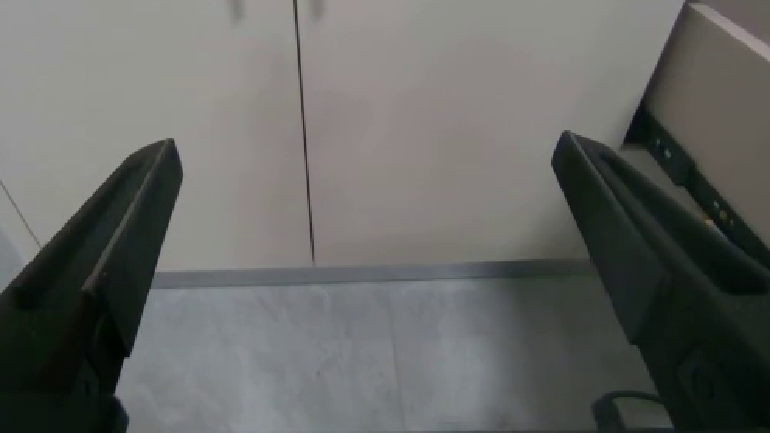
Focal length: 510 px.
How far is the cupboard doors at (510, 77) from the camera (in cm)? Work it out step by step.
Real span ~ 39.0 cm
Endpoints: (303, 77), (648, 77)
Span in the image = 648 - 303 = 345 px
Depth = focal length * real span / span in the image = 510 * 39.0 / 345 = 57.7 cm
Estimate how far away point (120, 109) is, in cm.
57.5
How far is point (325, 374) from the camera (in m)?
0.756
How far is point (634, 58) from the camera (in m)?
0.552
